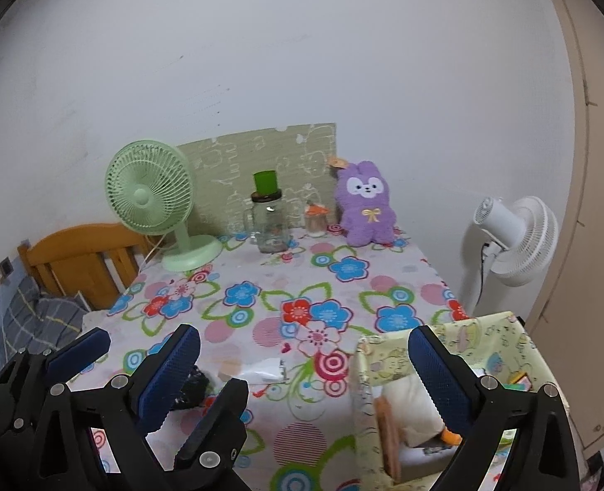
For the log: distance between the point at (386, 230) and the point at (307, 471)? Answer in centimeters. No need to be exact. -> approximately 51 cm
Compute the norm of the vector from the point at (498, 215) to the point at (178, 272). Answer in centimeters. No need to be exact. -> approximately 85 cm
Of the point at (375, 309) and the point at (456, 142), which is a longer way from the camera? -> the point at (456, 142)
What's the as-the-crow-flies distance from the point at (456, 142) to the point at (489, 159)? Answer in centimeters. No need to be exact. -> approximately 15 cm
If I'm looking through this camera, how far away is the point at (178, 272)? Answer in centimeters. No need to be exact. -> approximately 57 cm
The point at (498, 215) closer than 100 cm to the lens? Yes or no? -> yes
Estimate how far from the lens the point at (489, 159) is. Answer in centimeters. No need to be exact. -> approximately 63 cm
Camera-to-point at (386, 230) range? Answer in centimeters. No need to be exact. -> approximately 58 cm
